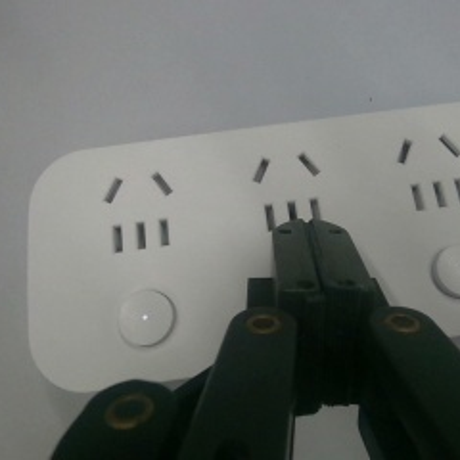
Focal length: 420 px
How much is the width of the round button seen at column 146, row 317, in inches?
Just about 0.6 in.
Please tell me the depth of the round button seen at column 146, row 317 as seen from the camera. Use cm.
The camera is 10.7 cm from the round button seen at column 146, row 317.
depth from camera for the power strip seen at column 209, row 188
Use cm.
Depth: 11.9 cm.
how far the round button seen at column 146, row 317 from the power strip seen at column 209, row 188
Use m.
About 0.039 m, straight-line.
